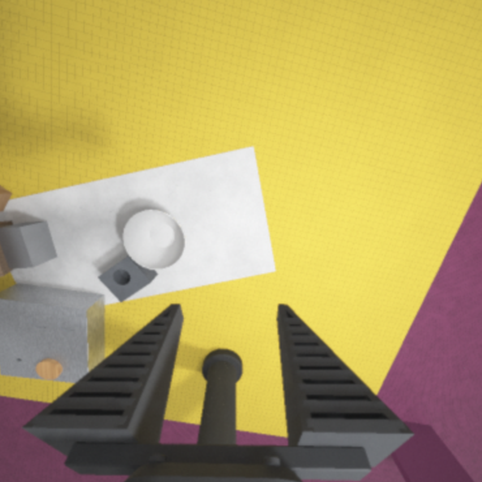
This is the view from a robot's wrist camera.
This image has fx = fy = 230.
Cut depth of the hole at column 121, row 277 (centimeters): 2.7
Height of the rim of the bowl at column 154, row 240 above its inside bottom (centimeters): 4.0
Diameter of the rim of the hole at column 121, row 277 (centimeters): 3.1
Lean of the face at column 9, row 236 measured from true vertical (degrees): 90
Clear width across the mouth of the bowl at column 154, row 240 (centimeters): 10.3
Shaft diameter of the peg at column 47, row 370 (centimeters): 4.3
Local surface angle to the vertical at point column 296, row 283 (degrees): 90
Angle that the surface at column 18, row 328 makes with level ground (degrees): 0
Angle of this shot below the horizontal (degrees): 75
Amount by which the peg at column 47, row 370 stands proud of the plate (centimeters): 0.7
